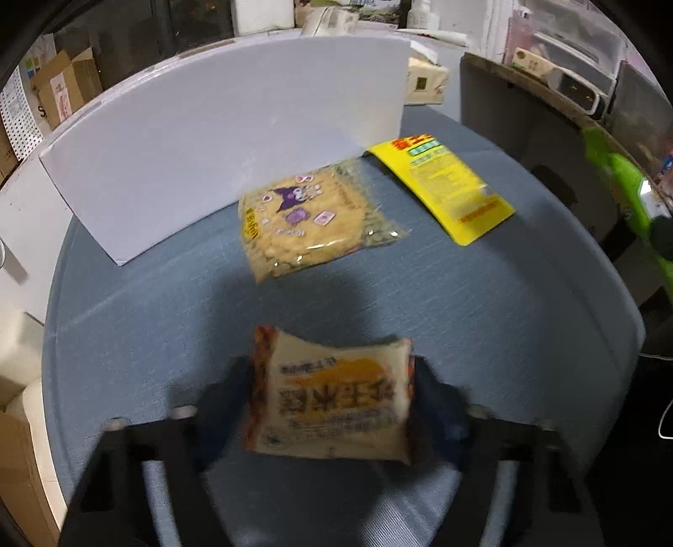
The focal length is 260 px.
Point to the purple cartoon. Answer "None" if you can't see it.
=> (311, 219)
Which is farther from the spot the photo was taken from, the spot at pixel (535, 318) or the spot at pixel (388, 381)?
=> spot at pixel (535, 318)
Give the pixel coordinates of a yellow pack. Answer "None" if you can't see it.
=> (446, 185)
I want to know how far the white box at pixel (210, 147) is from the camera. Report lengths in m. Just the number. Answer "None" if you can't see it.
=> 0.136
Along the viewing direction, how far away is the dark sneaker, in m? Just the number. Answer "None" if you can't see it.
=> None
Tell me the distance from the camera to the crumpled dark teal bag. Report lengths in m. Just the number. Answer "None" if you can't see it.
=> None
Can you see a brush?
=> no
